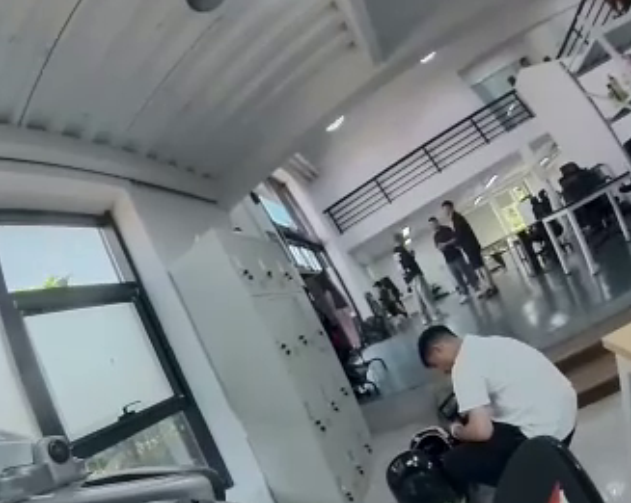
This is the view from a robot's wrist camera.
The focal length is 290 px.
the camera and the surface at (x=269, y=249) more than 4 m apart?
No.
the camera and the surface at (x=251, y=126) more than 6 m apart?
No.
the camera and the surface at (x=344, y=187) more than 6 m apart?
Yes.
the camera and the surface at (x=309, y=388) more than 1.1 m apart?
Yes.
the camera and the surface at (x=56, y=199) more than 1 m apart?
Yes.
the camera and the surface at (x=361, y=193) more than 4 m apart?
Yes.
Distance of the surface at (x=344, y=187) relative to the surface at (x=164, y=284)?
It's about 6.84 m.
